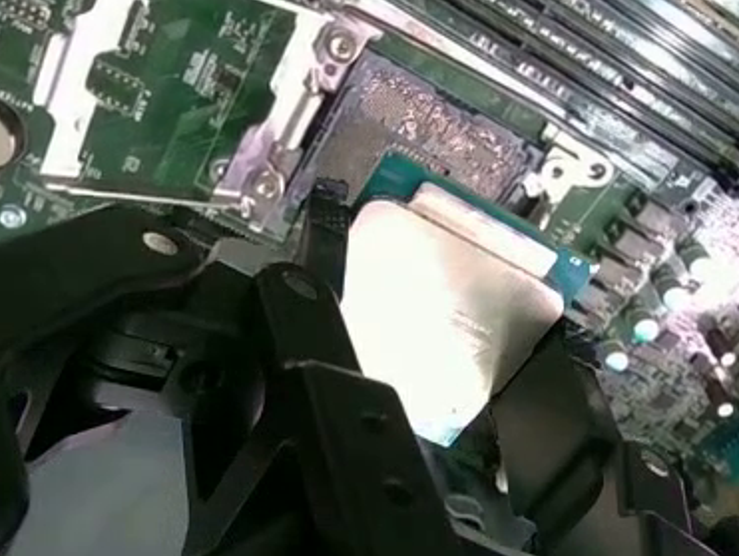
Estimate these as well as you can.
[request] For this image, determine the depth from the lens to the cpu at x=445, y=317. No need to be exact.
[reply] Roughly 15 cm.
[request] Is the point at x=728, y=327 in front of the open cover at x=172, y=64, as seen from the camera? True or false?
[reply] False.
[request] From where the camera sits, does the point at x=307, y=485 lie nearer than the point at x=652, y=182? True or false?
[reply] True.
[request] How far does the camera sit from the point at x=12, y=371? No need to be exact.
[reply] The depth is 8 cm.
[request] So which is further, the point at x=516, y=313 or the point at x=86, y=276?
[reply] the point at x=516, y=313
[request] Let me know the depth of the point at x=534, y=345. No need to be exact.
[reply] Somewhere near 15 cm.
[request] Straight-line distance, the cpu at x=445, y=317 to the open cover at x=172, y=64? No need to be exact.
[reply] Just about 12 cm.
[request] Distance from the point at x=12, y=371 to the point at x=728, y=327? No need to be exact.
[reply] Roughly 24 cm in a straight line.
